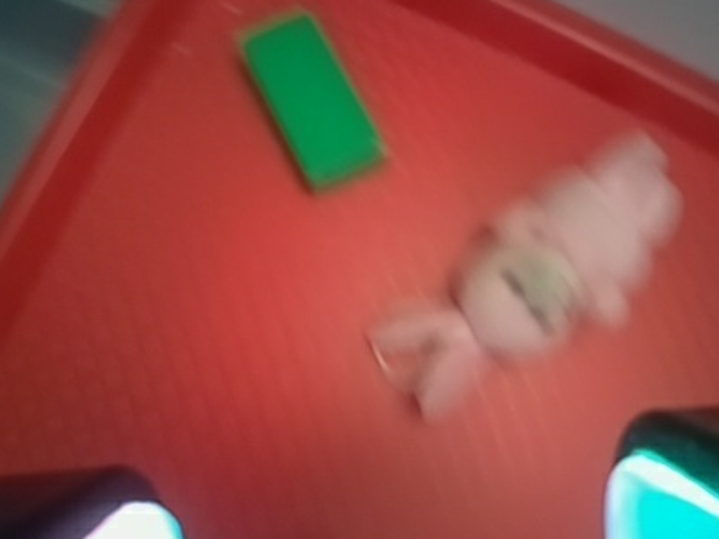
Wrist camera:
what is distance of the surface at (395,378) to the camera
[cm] About 20 centimetres.
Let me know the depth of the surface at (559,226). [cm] It's roughly 18 centimetres from the lens.
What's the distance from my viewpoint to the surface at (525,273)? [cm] 18 centimetres from the camera.
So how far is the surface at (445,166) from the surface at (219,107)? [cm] It comes to 8 centimetres.
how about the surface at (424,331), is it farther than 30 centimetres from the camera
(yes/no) No
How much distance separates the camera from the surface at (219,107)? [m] About 0.22 metres from the camera.
